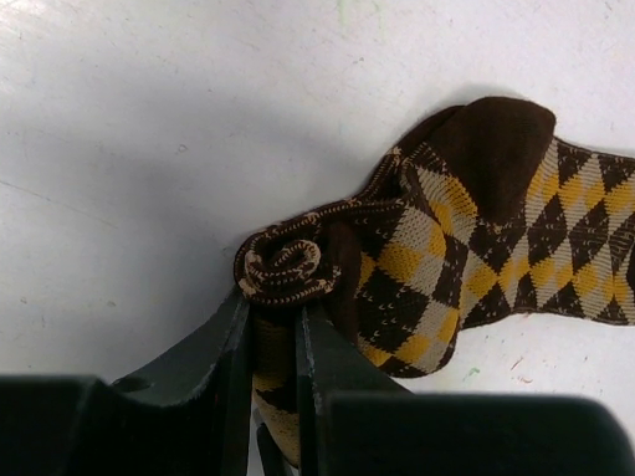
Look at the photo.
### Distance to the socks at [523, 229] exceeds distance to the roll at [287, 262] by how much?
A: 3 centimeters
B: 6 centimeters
B

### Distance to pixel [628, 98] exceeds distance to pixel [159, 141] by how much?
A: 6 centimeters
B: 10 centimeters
B

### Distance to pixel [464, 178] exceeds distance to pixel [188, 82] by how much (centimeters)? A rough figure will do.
5 centimeters.

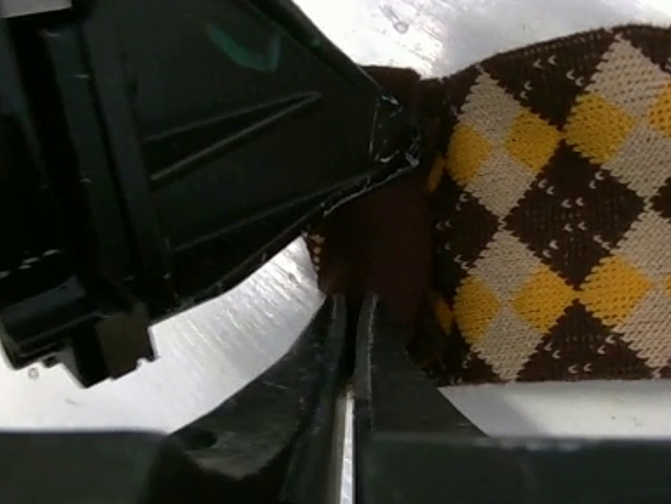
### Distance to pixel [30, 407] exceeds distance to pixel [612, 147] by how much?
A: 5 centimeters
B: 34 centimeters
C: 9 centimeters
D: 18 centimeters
C

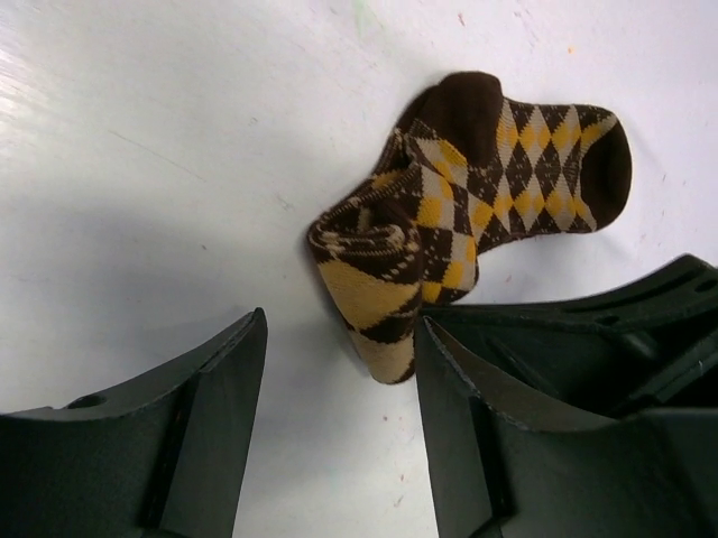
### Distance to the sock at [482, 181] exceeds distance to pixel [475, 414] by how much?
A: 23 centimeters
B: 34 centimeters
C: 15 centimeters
C

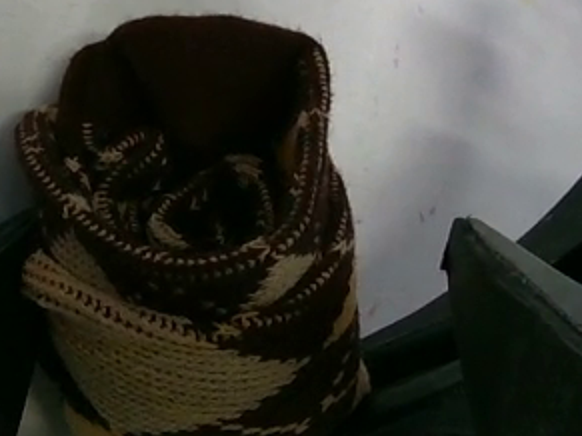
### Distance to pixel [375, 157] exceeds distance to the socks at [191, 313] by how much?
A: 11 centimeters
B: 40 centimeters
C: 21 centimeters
A

